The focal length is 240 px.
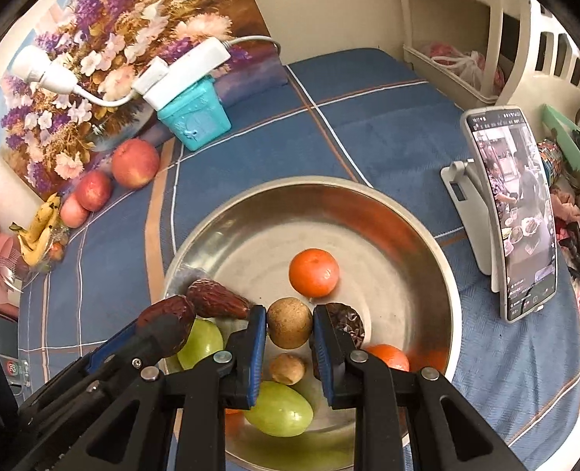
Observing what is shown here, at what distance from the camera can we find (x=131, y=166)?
270 mm

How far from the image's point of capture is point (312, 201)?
19.6 cm

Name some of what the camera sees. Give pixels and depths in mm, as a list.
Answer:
- brown longan (290,323): 113 mm

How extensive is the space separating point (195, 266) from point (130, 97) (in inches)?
9.35

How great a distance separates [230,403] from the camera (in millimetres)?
61

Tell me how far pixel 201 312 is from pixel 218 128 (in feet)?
0.80

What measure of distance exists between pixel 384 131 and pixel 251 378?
0.26 metres

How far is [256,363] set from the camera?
0.08m

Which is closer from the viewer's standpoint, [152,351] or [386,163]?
[152,351]

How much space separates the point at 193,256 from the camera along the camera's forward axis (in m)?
0.20

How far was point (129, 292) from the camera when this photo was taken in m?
0.23

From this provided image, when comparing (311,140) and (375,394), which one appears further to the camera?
(311,140)

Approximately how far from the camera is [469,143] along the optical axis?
0.395 ft

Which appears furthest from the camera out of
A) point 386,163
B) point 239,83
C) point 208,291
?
point 239,83

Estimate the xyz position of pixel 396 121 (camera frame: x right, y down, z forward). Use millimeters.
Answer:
(124, -135, 236)

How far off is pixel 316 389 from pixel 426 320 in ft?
0.31

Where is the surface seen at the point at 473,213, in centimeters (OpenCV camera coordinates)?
(16.5, -2.3, 16.7)

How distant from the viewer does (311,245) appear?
199 mm
